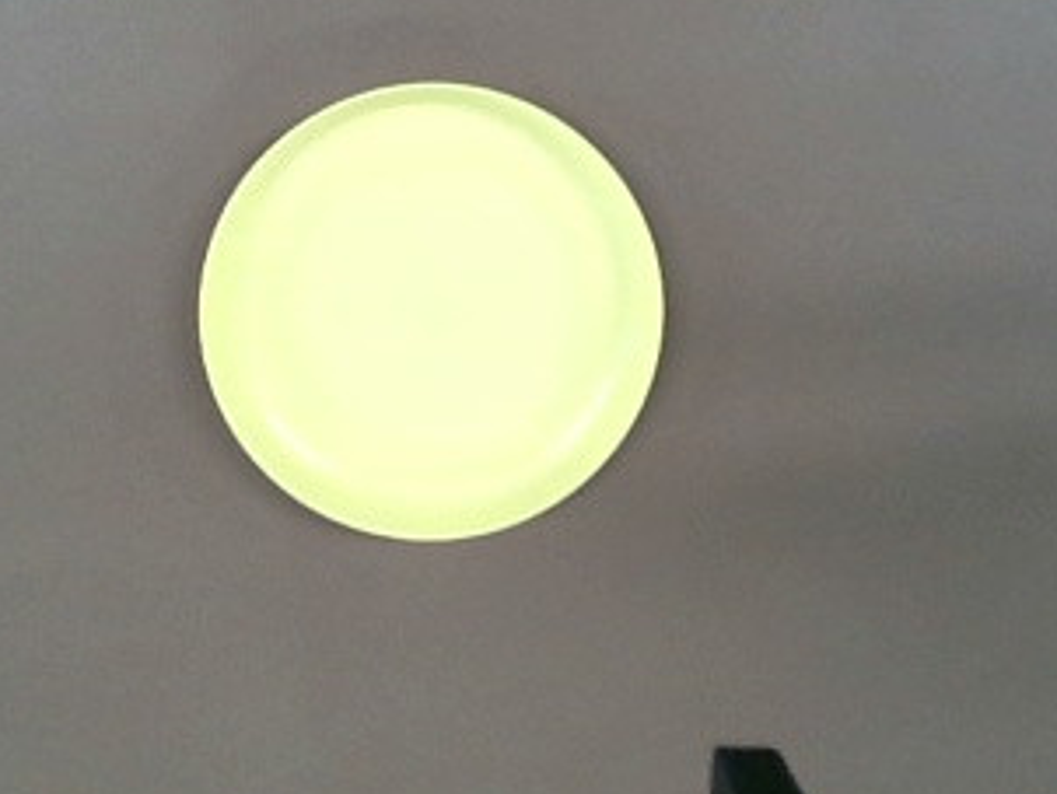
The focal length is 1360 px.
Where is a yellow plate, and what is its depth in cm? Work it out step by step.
Position in the image: (432, 306)
Edges: (197, 313), (666, 313)
Size in the image = 666 - 197 = 469 px
Physical size ≈ 18.8 cm
Depth = focal length * physical size / size in the image = 1360 * 18.8 / 469 = 54.5 cm
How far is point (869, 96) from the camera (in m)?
0.55
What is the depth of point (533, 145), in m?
0.54
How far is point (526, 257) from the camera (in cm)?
54.6
